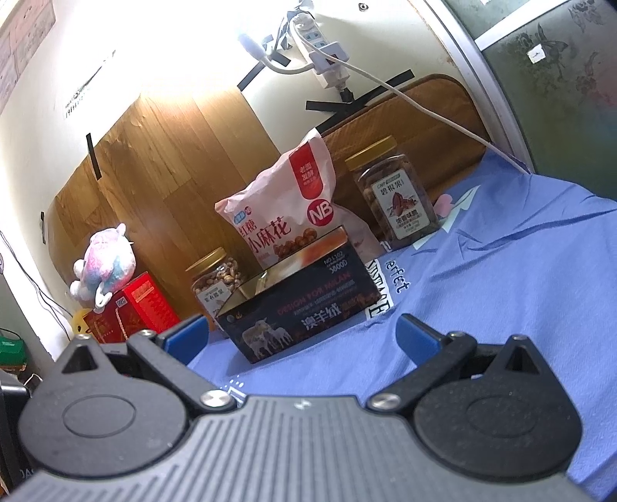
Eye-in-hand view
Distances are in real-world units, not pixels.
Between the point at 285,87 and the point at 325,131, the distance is 4.7 inches.
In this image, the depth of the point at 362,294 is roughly 13.3 inches.
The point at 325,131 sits 19.3 inches from the camera.
